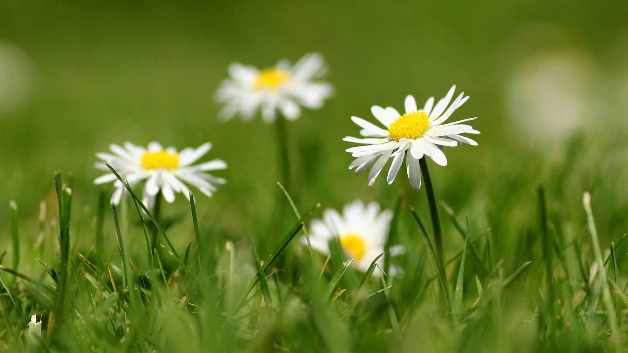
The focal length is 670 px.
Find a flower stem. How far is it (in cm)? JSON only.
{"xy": [432, 208], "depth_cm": 11.6}
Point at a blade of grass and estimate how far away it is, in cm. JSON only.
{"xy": [602, 271], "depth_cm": 10.2}
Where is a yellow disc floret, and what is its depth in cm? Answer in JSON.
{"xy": [409, 126], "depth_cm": 11.6}
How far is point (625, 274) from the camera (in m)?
0.13
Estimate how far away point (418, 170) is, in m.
0.11
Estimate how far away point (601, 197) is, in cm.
16.3
